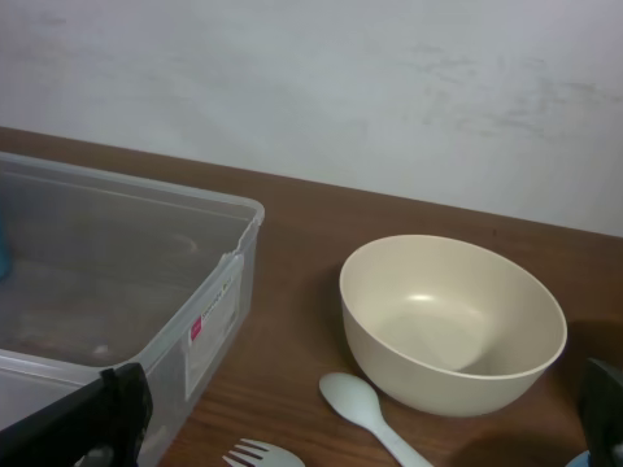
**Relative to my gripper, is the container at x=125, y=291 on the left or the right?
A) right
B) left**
B

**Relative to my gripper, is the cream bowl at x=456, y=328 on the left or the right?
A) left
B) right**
B

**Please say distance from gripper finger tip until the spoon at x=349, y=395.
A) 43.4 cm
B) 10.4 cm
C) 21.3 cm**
C

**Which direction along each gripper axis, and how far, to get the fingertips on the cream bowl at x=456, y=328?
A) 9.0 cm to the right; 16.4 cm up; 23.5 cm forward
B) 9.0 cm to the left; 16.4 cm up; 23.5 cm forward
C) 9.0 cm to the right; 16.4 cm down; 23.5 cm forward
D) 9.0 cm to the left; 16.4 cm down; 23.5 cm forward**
C

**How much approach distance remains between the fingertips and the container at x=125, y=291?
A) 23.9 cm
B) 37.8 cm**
A

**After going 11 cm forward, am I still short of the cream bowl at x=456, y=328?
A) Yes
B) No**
A

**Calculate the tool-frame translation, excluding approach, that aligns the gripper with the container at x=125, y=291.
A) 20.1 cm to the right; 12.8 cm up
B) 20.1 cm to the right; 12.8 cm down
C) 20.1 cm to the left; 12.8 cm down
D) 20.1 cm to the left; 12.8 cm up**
C

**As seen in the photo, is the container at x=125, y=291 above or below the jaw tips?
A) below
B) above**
B

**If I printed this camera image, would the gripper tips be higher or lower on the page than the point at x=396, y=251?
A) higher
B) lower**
B

